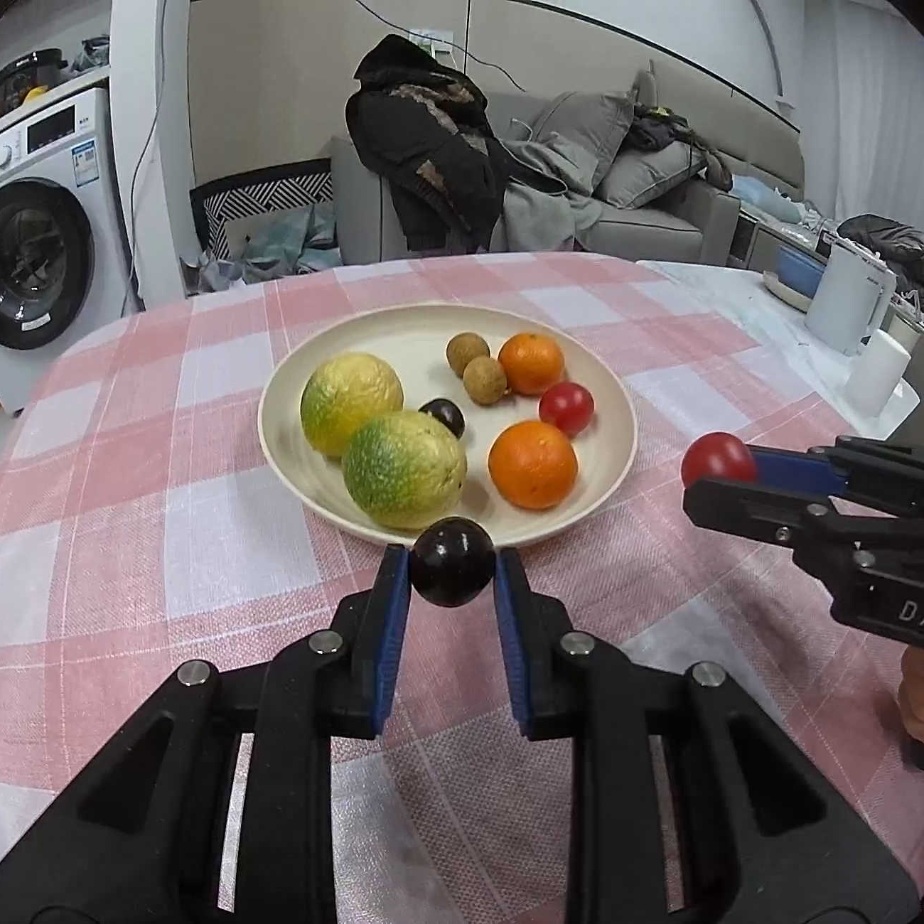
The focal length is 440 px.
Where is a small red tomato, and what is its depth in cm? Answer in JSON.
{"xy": [568, 406], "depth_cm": 21.9}
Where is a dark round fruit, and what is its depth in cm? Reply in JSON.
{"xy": [453, 553], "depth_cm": 11.3}
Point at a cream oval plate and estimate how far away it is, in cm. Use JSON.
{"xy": [410, 338], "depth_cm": 28.9}
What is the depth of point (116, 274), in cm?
81.4
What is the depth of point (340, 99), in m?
1.164
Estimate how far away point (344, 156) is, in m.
1.083
